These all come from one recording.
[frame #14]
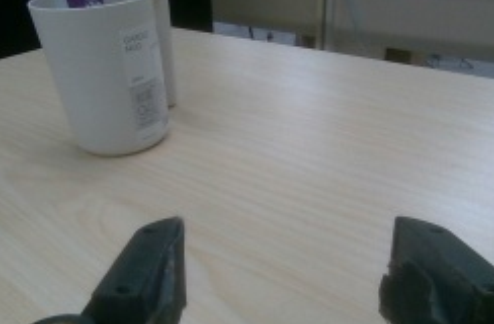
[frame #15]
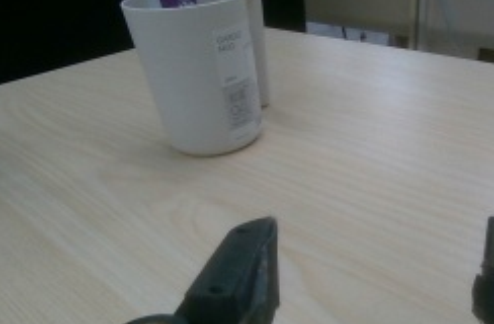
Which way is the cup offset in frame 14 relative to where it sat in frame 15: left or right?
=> left
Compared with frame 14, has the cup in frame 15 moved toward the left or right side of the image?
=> right
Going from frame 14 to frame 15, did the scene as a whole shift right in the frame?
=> yes
